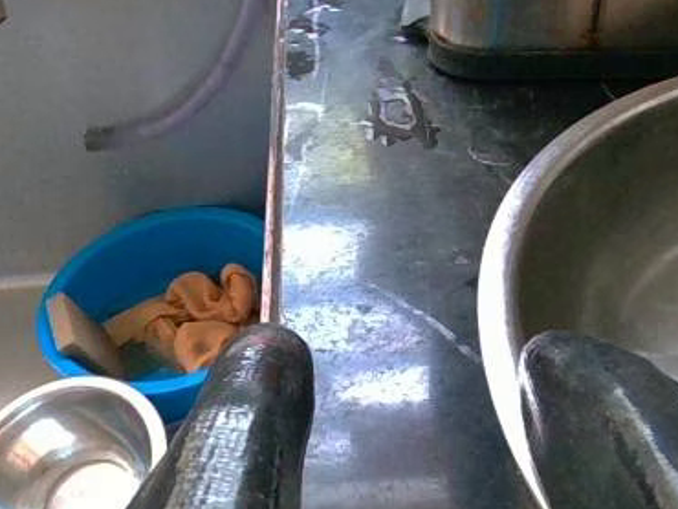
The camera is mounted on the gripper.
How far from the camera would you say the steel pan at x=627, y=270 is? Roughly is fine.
Close to 18 cm.
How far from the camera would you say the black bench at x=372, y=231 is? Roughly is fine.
Close to 20 cm.
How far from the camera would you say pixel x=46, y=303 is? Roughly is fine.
Close to 46 cm.
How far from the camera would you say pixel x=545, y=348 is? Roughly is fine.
Close to 10 cm.
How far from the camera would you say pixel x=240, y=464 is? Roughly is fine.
Close to 7 cm.
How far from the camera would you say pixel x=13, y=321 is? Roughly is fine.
Close to 52 cm.
